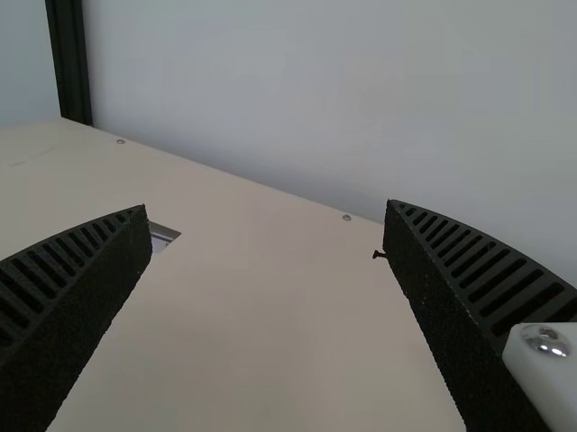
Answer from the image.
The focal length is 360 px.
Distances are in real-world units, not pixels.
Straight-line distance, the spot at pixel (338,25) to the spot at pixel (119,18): 0.385 m.
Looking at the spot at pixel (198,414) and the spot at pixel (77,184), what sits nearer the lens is the spot at pixel (198,414).
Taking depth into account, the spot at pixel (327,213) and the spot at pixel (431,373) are 0.288 m apart.
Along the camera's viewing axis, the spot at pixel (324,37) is 0.527 m out.
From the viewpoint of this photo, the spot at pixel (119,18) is 0.609 m away.
